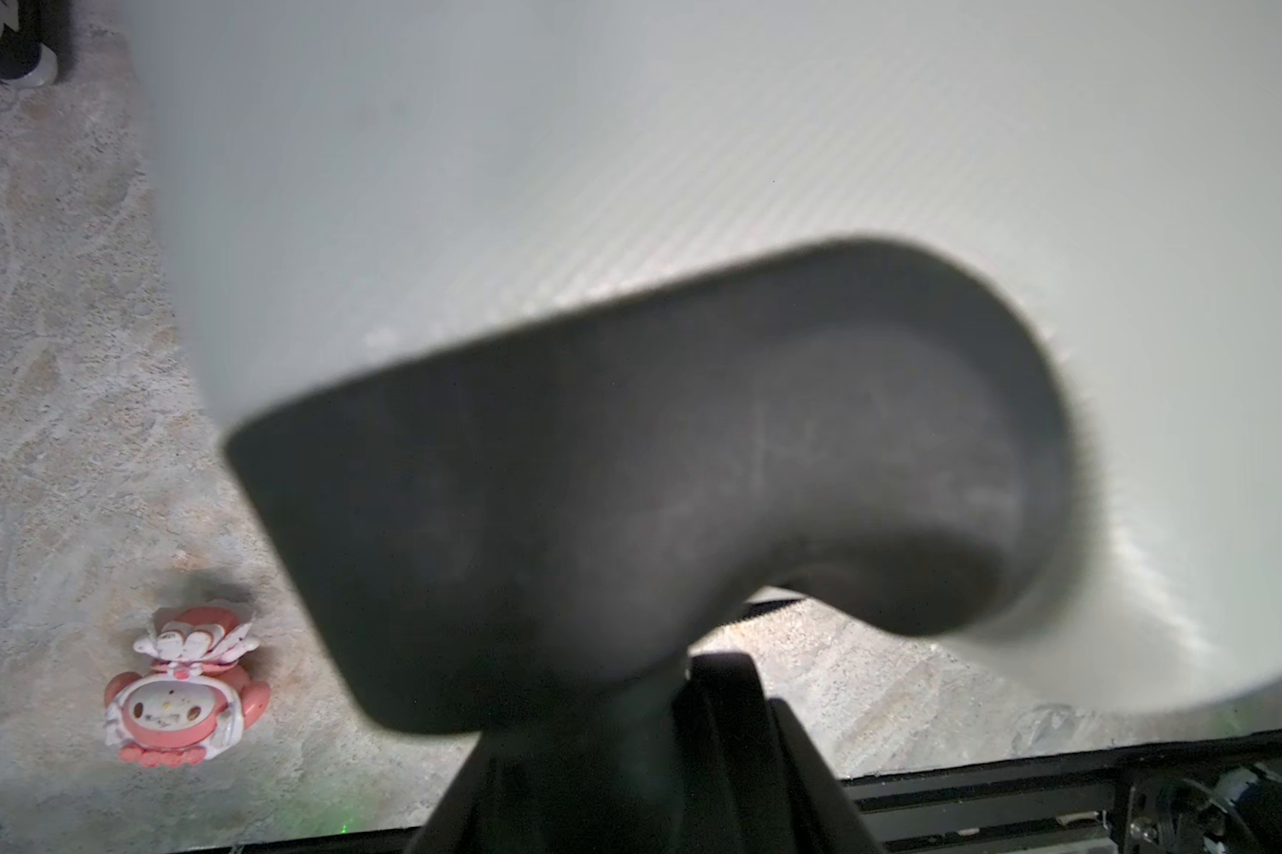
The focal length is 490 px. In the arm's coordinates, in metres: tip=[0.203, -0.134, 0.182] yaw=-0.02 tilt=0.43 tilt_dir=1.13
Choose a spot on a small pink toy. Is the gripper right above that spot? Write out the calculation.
Small pink toy: pixel (181, 714)
Spot straight below the gripper: (581, 509)
Offset right in the image ≈ -0.170 m
Offset up in the image ≈ -0.067 m
Image right, in the arm's axes = (cos(yaw), sin(yaw)) = (cos(-0.02), sin(-0.02)) = (1.000, -0.020)
Image up, in the arm's axes = (-sin(yaw), cos(yaw)) = (0.020, 1.000)
Move = offset right × image right + offset up × image up = -0.170 × (1.000, -0.020) + (-0.067) × (0.020, 1.000) = (-0.171, -0.064) m
Target = tip + move = (0.203, -0.134) + (-0.171, -0.064) = (0.032, -0.198) m
Length of the move = √((-0.171)² + (-0.064)²) = 0.183 m
Lined up (within 0.02 m)? 0.183 ≥ 0.02, so no
